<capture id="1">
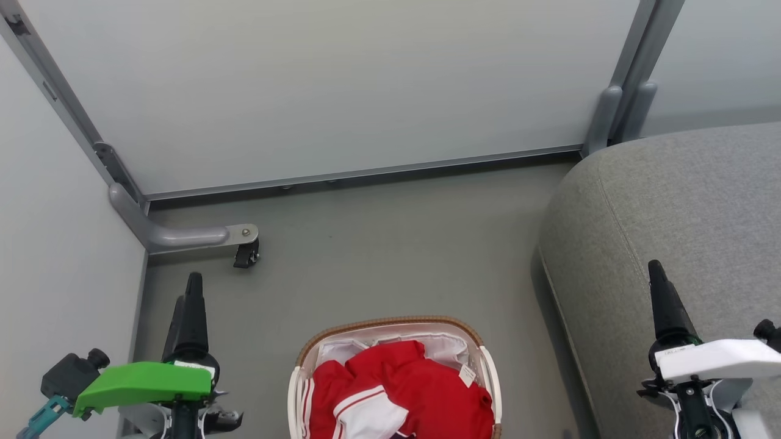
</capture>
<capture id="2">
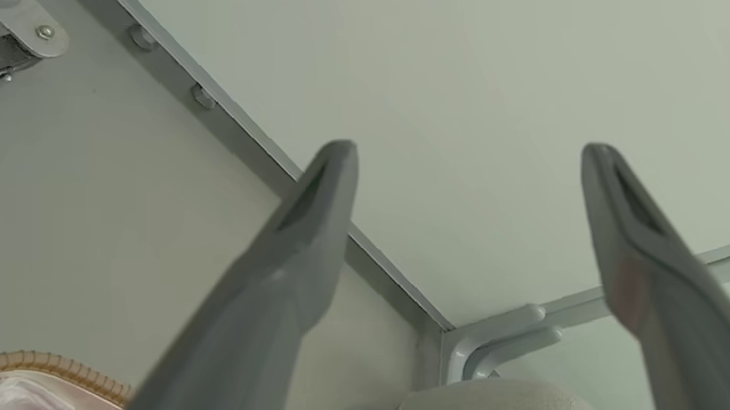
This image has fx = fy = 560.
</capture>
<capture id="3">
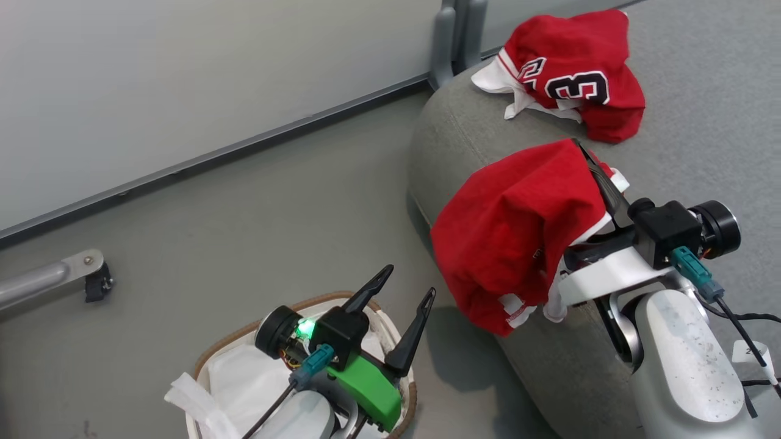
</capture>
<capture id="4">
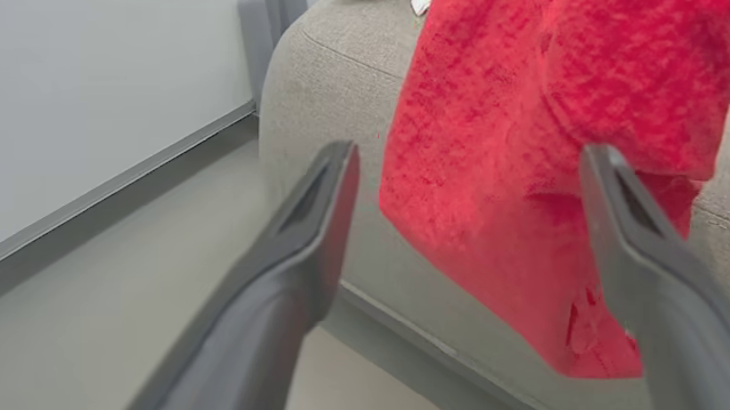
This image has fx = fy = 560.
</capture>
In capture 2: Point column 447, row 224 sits 81.5 cm from the camera.
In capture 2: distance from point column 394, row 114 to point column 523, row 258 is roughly 32.1 cm
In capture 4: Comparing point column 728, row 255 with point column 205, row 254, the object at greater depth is point column 205, row 254.
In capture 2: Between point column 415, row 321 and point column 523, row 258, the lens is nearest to point column 523, row 258.
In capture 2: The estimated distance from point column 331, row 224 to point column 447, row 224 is 73.5 cm.
